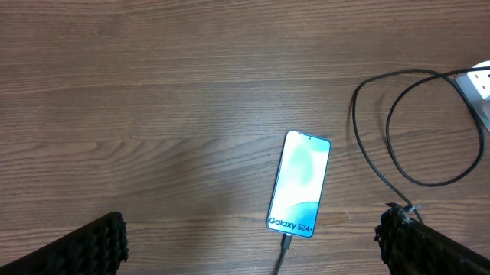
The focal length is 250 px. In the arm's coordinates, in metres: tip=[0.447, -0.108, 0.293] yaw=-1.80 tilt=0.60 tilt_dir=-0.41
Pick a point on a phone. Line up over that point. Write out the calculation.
Phone: pixel (302, 173)
Where the gripper would land: (221, 183)
Offset right in the image ≈ 0.126 m
Offset up in the image ≈ 0.019 m
Image right, in the arm's axes = (cos(yaw), sin(yaw)) = (cos(-1.80), sin(-1.80)) = (-0.227, -0.974)
Image up, in the arm's axes = (-sin(yaw), cos(yaw)) = (0.974, -0.227)
Move = offset right · image right + offset up · image up = 0.126 · (-0.227, -0.974) + 0.019 · (0.974, -0.227) = (-0.010, -0.127) m
Target = tip + move = (0.447, -0.108) + (-0.010, -0.127) = (0.437, -0.235) m
Length of the move = √((-0.010)² + (-0.127)²) = 0.127 m
Lined up before moving (within 0.02 m)? 0.127 ≥ 0.02, so no
